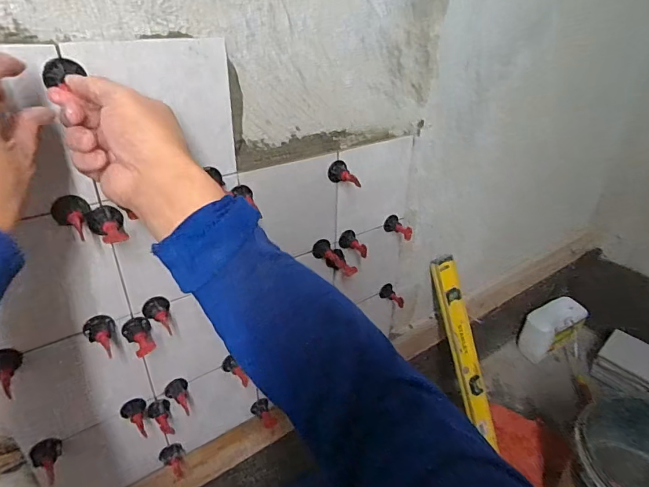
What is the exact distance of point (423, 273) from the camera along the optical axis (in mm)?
930

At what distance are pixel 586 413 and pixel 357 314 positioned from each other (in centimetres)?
101.2

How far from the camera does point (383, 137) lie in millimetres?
676

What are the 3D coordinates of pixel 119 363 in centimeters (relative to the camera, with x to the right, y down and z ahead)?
(-25.3, 14.9, 56.2)

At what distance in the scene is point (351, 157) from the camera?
2.092ft

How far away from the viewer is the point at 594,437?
1042mm

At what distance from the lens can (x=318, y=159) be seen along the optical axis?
60.4 centimetres

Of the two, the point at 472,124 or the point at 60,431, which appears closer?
the point at 60,431

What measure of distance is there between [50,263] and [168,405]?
0.275 metres

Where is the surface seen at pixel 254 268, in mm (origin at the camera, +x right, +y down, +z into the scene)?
(-52, 19, 329)

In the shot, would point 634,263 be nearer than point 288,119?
No

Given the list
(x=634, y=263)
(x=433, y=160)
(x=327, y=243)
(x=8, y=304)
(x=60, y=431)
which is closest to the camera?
(x=8, y=304)

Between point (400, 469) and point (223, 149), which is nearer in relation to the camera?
point (400, 469)

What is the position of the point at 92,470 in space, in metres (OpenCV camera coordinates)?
(-0.317, 0.311, 0.623)

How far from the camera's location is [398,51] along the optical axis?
0.618m

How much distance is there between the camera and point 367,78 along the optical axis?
0.610 meters

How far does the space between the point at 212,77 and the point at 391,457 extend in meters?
0.398

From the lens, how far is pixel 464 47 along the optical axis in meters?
0.681

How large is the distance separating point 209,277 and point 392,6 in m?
0.452

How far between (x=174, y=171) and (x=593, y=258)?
152.1 centimetres

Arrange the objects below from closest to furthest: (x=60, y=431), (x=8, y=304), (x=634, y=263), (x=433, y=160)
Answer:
1. (x=8, y=304)
2. (x=60, y=431)
3. (x=433, y=160)
4. (x=634, y=263)

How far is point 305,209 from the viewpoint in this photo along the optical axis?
644mm

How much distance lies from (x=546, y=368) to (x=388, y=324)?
849mm
